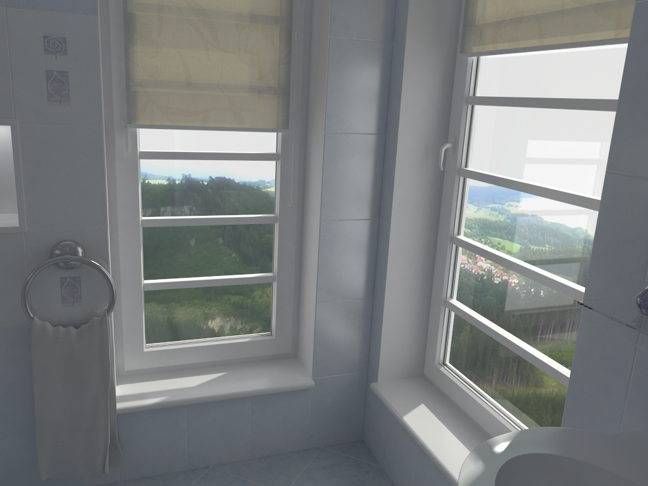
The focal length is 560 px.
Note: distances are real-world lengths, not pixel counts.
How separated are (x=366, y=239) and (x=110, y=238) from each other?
98 centimetres

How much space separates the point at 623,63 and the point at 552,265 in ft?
1.88

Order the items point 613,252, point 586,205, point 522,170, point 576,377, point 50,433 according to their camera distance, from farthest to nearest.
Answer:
point 50,433
point 522,170
point 586,205
point 576,377
point 613,252

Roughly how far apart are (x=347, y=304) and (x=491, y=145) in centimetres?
85

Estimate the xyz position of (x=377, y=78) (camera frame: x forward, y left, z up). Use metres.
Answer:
(2.09, -0.20, 0.61)

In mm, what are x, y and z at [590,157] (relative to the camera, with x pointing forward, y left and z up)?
(1496, -709, 227)

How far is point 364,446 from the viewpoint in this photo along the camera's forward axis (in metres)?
2.44

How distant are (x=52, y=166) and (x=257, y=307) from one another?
0.97 meters

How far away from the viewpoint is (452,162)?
2.08 metres

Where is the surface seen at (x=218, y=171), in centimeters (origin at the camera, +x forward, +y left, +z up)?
(218, 41, 28)

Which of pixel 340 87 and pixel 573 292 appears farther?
pixel 340 87

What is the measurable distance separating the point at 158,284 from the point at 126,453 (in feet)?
2.12

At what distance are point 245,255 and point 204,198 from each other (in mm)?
294

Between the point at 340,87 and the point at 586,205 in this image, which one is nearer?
the point at 586,205

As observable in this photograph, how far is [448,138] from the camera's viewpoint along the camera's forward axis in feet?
6.88

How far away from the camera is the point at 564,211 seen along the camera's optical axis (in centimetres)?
159

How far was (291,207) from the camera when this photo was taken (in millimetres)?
2298

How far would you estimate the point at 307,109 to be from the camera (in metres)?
2.23

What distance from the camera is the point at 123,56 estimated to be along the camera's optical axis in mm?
1948

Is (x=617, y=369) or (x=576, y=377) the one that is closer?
(x=617, y=369)

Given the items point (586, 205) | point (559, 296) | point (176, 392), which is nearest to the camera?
point (586, 205)

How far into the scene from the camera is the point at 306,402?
92.0 inches

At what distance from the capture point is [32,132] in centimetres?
175
